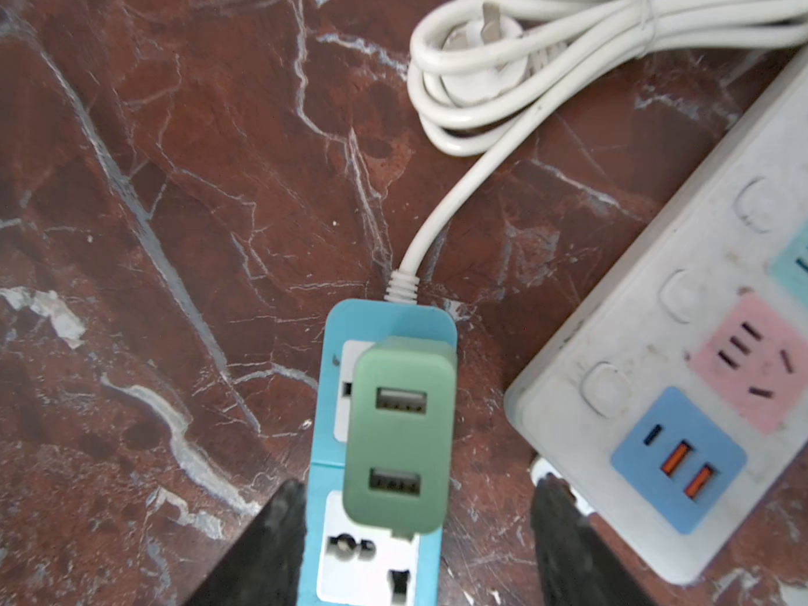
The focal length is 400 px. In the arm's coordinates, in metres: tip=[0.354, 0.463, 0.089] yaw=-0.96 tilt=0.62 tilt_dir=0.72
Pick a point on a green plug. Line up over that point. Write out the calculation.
Green plug: pixel (403, 388)
Where the gripper would land: (408, 497)
Error right in the picture ≈ -0.002 m
Error up in the picture ≈ 0.023 m
Picture right, in the arm's axes = (cos(yaw), sin(yaw)) = (cos(-0.96), sin(-0.96)) = (0.574, -0.819)
Picture up, in the arm's axes = (-sin(yaw), cos(yaw)) = (0.819, 0.574)
Move = error right × picture right + error up × picture up = -0.002 × (0.574, -0.819) + 0.023 × (0.819, 0.574) = (0.018, 0.015) m
New position = tip + move = (0.354, 0.463) + (0.018, 0.015) = (0.372, 0.478) m
Distance to move = √(0.018² + 0.015²) = 0.023 m
Already lined up (within 0.02 m)? 0.023 ≥ 0.02, so no
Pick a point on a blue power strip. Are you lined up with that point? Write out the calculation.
Blue power strip: pixel (360, 319)
Where the gripper would land: (408, 497)
Error right in the picture ≈ -0.022 m
Error up in the picture ≈ 0.041 m
Picture right, in the arm's axes = (cos(yaw), sin(yaw)) = (cos(-0.96), sin(-0.96)) = (0.574, -0.819)
Picture up, in the arm's axes = (-sin(yaw), cos(yaw)) = (0.819, 0.574)
Move = error right × picture right + error up × picture up = -0.022 × (0.574, -0.819) + 0.041 × (0.819, 0.574) = (0.021, 0.042) m
New position = tip + move = (0.354, 0.463) + (0.021, 0.042) = (0.375, 0.505) m
Distance to move = √(0.021² + 0.042²) = 0.047 m
Lined up (within 0.02 m)? 0.047 ≥ 0.02, so no
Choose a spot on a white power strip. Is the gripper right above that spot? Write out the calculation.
White power strip: pixel (675, 395)
Where the gripper would land: (408, 497)
Error right in the picture ≈ 0.089 m
Error up in the picture ≈ 0.016 m
Picture right, in the arm's axes = (cos(yaw), sin(yaw)) = (cos(-0.96), sin(-0.96)) = (0.574, -0.819)
Picture up, in the arm's axes = (-sin(yaw), cos(yaw)) = (0.819, 0.574)
Move = error right × picture right + error up × picture up = 0.089 × (0.574, -0.819) + 0.016 × (0.819, 0.574) = (0.064, -0.064) m
New position = tip + move = (0.354, 0.463) + (0.064, -0.064) = (0.418, 0.399) m
Distance to move = √(0.064² + (-0.064)²) = 0.091 m
Lined up (within 0.02 m)? 0.091 ≥ 0.02, so no
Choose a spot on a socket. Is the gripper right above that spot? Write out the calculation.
Socket: pixel (756, 361)
Where the gripper would land: (408, 497)
Error right in the picture ≈ 0.117 m
Error up in the picture ≈ 0.026 m
Picture right, in the arm's axes = (cos(yaw), sin(yaw)) = (cos(-0.96), sin(-0.96)) = (0.574, -0.819)
Picture up, in the arm's axes = (-sin(yaw), cos(yaw)) = (0.819, 0.574)
Move = error right × picture right + error up × picture up = 0.117 × (0.574, -0.819) + 0.026 × (0.819, 0.574) = (0.088, -0.081) m
New position = tip + move = (0.354, 0.463) + (0.088, -0.081) = (0.442, 0.382) m
Distance to move = √(0.088² + (-0.081)²) = 0.120 m
Lined up (within 0.02 m)? 0.120 ≥ 0.02, so no
